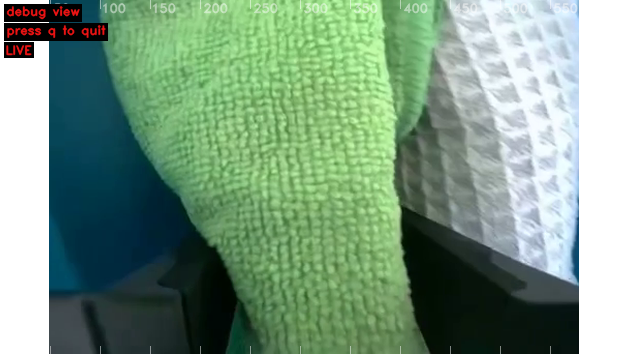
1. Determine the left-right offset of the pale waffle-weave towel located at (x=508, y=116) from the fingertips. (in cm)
right by 5.6
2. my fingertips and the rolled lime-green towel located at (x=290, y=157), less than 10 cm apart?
Yes.
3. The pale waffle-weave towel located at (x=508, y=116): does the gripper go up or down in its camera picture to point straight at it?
up
